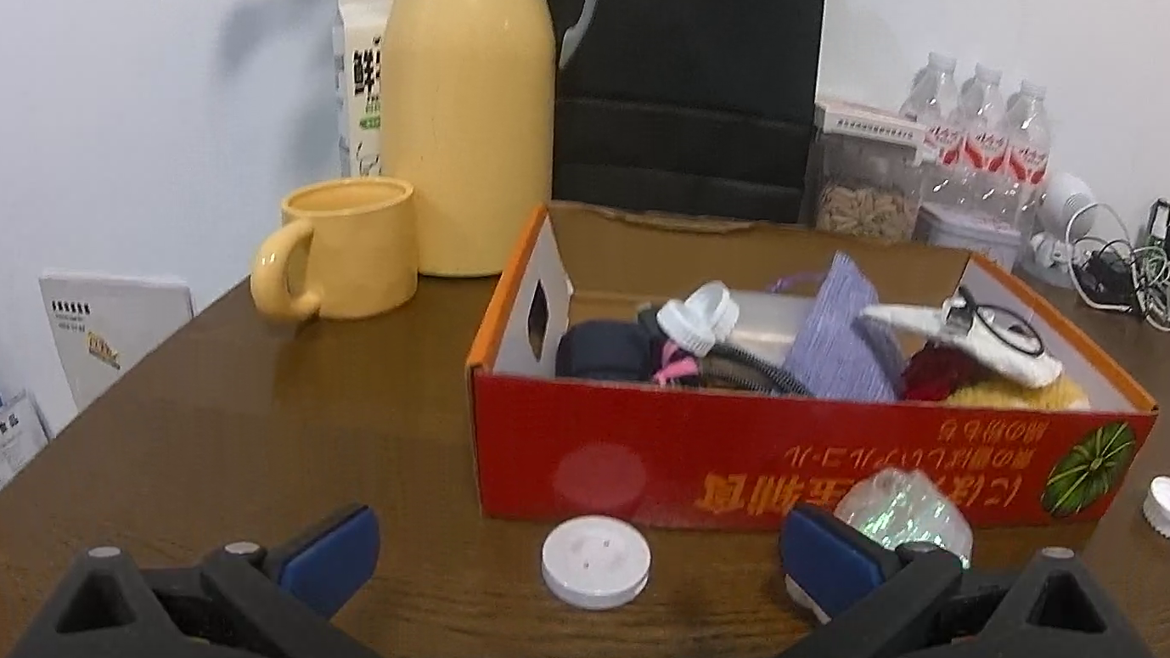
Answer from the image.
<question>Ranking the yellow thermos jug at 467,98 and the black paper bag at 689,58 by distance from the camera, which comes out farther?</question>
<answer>The black paper bag is farther.</answer>
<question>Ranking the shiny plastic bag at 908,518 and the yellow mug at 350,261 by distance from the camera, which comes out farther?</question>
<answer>The yellow mug is farther.</answer>
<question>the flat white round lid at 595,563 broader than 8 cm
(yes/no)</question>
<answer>No</answer>
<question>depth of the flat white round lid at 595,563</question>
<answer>8.8 in from the camera.</answer>
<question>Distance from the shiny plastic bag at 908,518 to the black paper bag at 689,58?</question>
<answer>That's roughly 18.6 in.</answer>
